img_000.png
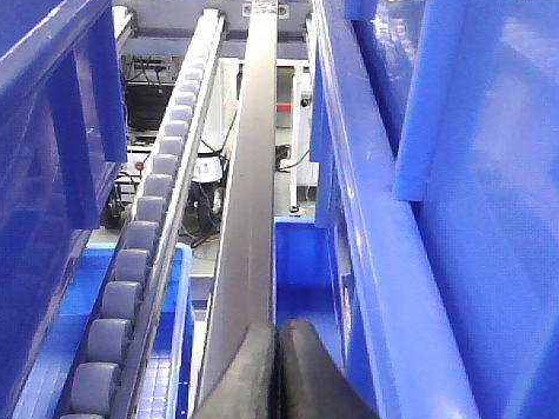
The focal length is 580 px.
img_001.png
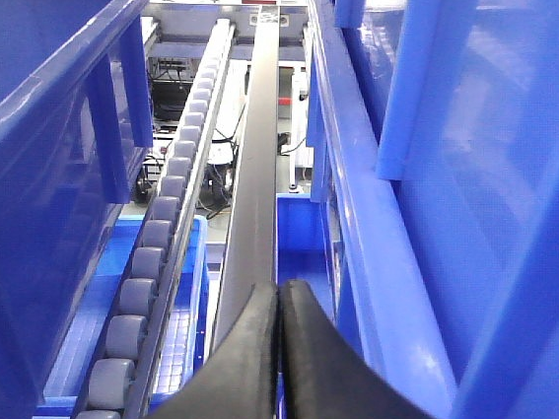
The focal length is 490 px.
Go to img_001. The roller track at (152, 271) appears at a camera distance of 39 centimetres.
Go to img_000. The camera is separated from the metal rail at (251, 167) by 51 centimetres.
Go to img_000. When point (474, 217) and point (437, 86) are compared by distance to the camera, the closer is point (474, 217).
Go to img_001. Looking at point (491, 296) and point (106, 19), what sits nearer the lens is point (491, 296).
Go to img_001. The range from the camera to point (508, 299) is 12 centimetres.
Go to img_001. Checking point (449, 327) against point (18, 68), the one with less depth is point (449, 327).
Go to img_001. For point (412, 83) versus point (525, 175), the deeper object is point (412, 83).
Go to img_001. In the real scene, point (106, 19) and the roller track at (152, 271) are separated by 19 centimetres, point to point.
